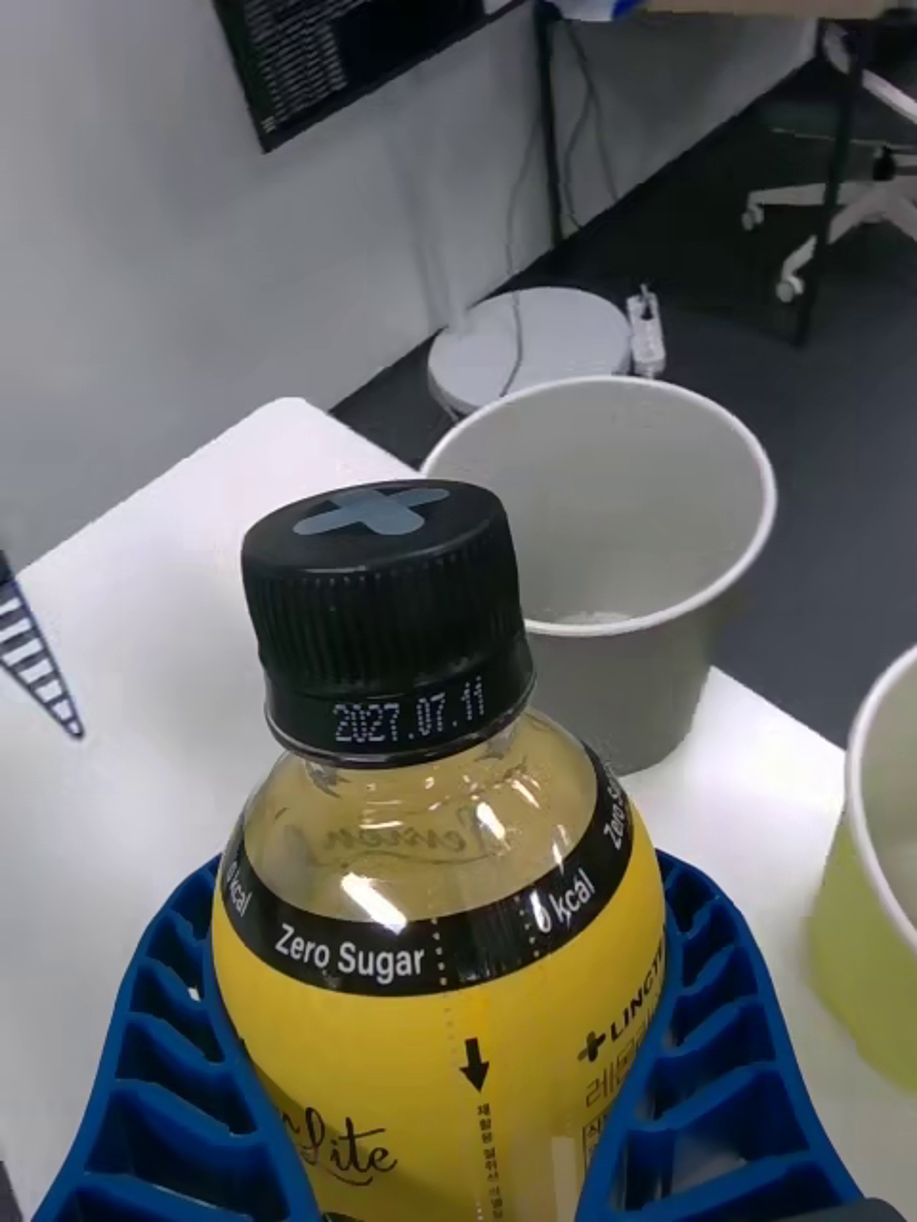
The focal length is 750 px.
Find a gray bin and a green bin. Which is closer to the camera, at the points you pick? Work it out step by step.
Gray bin: at (623, 545), depth ~ 59.5 cm
Green bin: at (868, 860), depth ~ 28.7 cm
Compare the depths: 28.7 < 59.5
Answer: green bin
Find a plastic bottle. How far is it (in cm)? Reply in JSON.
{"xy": [430, 898], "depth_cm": 10.0}
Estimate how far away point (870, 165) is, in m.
2.109
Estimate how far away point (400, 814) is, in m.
0.104
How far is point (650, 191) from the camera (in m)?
2.547
